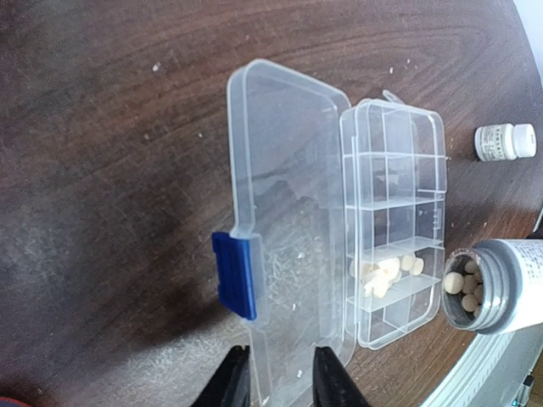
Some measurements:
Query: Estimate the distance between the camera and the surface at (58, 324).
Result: 8.6 cm.
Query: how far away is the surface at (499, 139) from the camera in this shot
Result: 17.3 cm.
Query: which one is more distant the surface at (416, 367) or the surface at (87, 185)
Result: The surface at (416, 367).
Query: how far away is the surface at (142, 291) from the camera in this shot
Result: 10.2 cm.
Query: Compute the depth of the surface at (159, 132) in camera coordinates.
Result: 10.0 cm.
